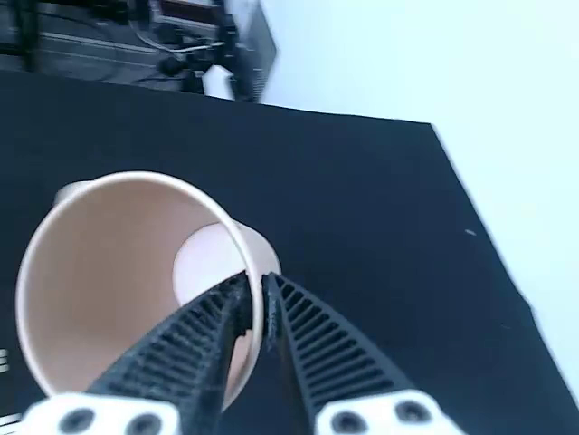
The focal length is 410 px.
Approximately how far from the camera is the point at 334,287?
0.389 m

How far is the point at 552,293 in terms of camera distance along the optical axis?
0.451 meters

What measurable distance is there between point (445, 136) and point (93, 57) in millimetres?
1204

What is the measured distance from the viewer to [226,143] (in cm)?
44.0

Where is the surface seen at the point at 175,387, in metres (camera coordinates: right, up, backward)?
(-0.023, -0.036, -0.086)

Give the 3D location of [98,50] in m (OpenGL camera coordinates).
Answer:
(-0.612, 0.532, -1.354)

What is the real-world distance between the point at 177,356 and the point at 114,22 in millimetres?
1608

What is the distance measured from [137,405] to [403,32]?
660 millimetres

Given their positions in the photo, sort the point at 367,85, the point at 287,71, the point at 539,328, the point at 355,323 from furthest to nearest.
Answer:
1. the point at 287,71
2. the point at 367,85
3. the point at 539,328
4. the point at 355,323

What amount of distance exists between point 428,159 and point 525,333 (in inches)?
8.91

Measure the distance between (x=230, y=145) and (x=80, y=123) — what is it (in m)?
0.145

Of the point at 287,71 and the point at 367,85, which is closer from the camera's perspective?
the point at 367,85

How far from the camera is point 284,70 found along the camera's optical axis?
3.141 feet

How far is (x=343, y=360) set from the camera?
0.310ft

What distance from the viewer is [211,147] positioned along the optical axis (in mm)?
431

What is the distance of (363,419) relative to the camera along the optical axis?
0.253 ft

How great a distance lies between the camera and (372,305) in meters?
0.392

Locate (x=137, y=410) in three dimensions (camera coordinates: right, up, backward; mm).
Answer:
(-27, -36, -76)

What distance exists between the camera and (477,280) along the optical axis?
44.6 centimetres

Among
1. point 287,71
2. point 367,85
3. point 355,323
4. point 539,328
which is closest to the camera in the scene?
point 355,323

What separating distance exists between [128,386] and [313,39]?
850 millimetres

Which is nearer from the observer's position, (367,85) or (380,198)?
(380,198)

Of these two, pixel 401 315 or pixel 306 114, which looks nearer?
pixel 401 315
